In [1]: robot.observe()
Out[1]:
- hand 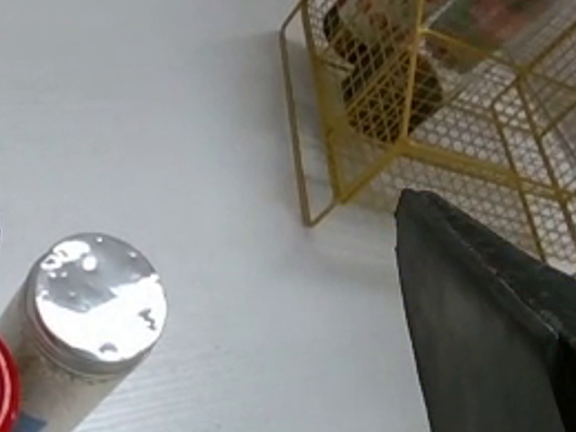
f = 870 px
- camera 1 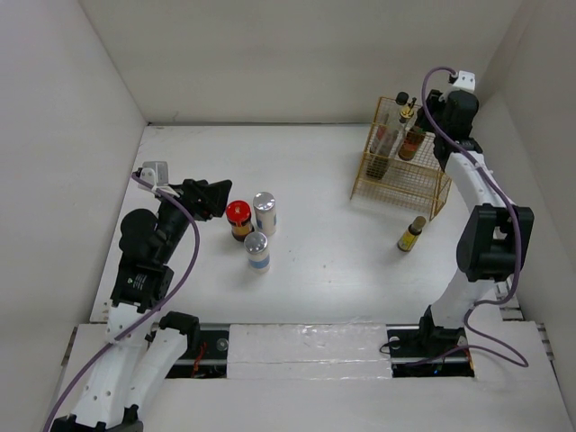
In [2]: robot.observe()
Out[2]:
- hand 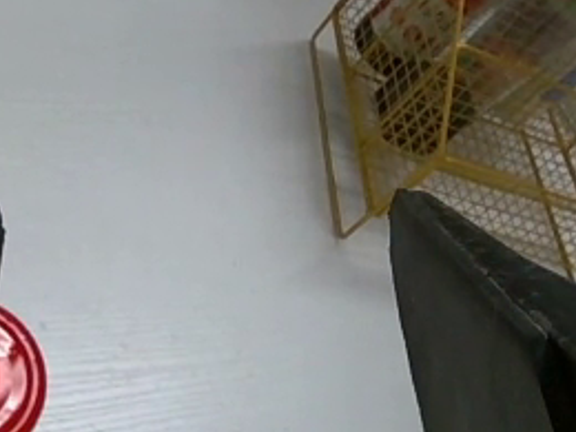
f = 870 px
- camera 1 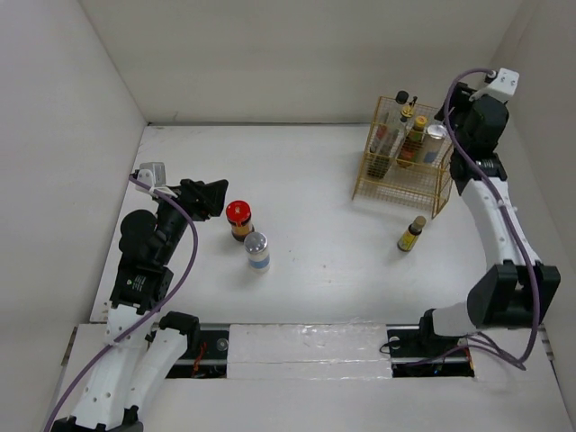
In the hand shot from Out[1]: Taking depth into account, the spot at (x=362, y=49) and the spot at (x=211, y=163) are 6.1 inches apart.
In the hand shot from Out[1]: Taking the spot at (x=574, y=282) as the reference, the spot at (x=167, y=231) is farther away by 18.5 inches.
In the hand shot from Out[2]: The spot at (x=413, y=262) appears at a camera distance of 5.4 inches.
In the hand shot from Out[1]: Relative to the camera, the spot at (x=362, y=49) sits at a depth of 26.7 inches.
